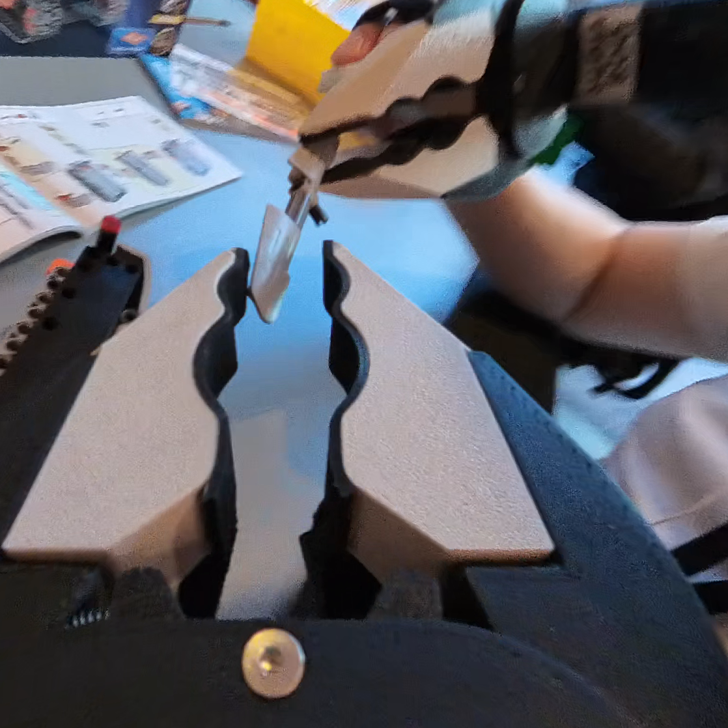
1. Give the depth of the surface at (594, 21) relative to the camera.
I'd estimate 237 millimeters.
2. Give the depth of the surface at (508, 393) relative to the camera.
I'd estimate 91 millimeters.
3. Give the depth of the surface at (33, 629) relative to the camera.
I'd estimate 56 millimeters.
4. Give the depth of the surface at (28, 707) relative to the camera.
I'd estimate 48 millimeters.
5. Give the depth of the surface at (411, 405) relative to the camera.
I'd estimate 87 millimeters.
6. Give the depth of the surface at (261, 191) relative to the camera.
I'd estimate 436 millimeters.
